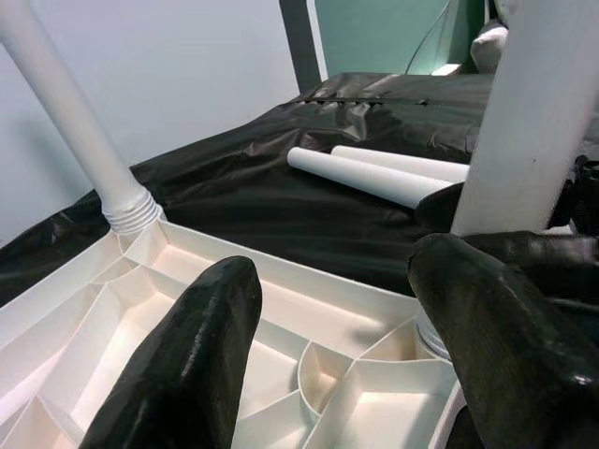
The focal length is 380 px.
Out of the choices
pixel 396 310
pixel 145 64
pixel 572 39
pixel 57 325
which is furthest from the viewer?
pixel 145 64

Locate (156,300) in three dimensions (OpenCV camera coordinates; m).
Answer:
(-0.108, 0.056, 0.278)

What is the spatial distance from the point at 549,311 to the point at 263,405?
169 millimetres

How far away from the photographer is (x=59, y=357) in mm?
237

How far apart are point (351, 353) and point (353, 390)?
2.1 centimetres

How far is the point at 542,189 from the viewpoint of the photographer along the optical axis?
0.485ft

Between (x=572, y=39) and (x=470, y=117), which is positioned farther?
(x=470, y=117)

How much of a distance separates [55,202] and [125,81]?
0.193 meters

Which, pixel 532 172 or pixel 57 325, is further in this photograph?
pixel 57 325

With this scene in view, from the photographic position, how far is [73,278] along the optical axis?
0.967 feet

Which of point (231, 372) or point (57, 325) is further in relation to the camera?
point (57, 325)

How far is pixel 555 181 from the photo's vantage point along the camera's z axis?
0.475ft

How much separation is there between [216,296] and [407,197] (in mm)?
268

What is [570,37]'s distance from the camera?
0.116 meters

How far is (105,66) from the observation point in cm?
50.8

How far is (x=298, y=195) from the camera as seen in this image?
373mm

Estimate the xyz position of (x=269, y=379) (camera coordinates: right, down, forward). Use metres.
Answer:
(-0.019, 0.085, 0.209)

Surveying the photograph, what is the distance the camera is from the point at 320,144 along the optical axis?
0.434 meters

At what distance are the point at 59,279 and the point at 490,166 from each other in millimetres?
306

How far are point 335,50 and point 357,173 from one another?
0.610 metres

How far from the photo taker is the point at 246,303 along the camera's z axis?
8.8cm

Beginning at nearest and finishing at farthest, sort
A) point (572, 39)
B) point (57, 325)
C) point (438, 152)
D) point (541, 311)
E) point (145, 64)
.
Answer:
point (541, 311), point (572, 39), point (57, 325), point (438, 152), point (145, 64)

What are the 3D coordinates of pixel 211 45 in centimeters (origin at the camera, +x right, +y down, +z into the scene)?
(-15.3, -30.1, 63.1)
